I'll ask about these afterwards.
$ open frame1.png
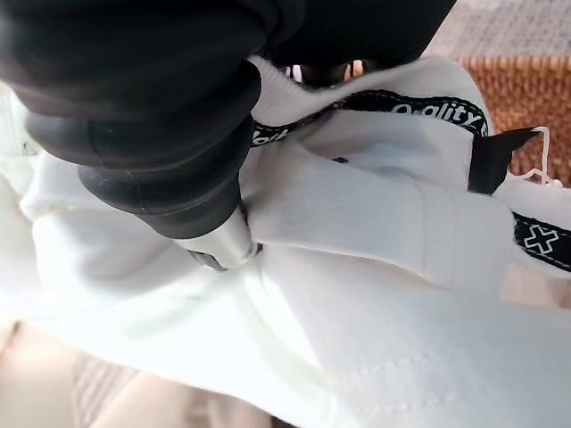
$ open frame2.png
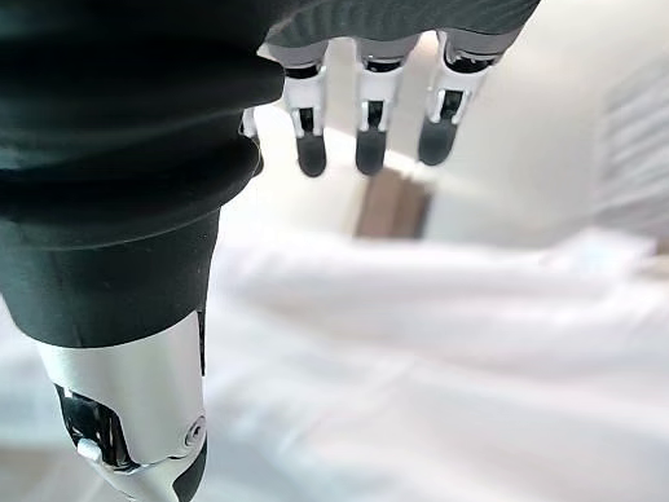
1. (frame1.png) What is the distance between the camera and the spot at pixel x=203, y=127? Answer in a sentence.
The estimated depth of the spot at pixel x=203, y=127 from the camera is 47 mm.
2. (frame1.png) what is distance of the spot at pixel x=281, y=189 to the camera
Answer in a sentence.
The camera sees the spot at pixel x=281, y=189 at a depth of 79 mm.
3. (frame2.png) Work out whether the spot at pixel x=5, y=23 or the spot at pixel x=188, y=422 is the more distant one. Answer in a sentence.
Of the spot at pixel x=5, y=23 and the spot at pixel x=188, y=422, the camera is farther from the spot at pixel x=188, y=422.
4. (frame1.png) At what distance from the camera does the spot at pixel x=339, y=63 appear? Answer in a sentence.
The distance between the lens and the spot at pixel x=339, y=63 is 76 mm.
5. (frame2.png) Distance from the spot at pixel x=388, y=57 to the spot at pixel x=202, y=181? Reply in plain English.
Straight-line distance, the spot at pixel x=202, y=181 to the spot at pixel x=388, y=57: 99 mm.
